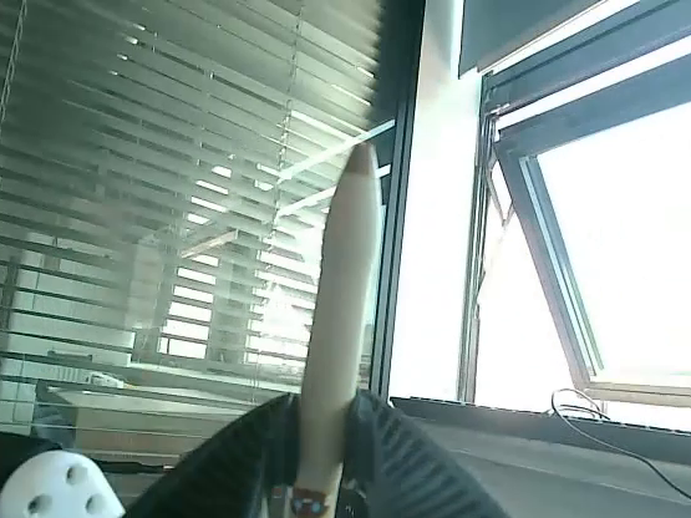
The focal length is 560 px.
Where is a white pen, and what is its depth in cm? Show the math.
Pixel: (350, 243)
Opposite edges: (305, 366), (358, 374)
Size in pixels = sqrt((358 - 305)**2 + (374 - 366)**2) = 54 px
Actual size ~ 1.2 cm
Depth = focal length * actual size / size in pixels = 560 * 1.2 / 54 = 12.4 cm
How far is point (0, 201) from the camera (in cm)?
59.5
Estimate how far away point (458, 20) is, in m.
0.963
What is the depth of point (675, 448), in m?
0.436
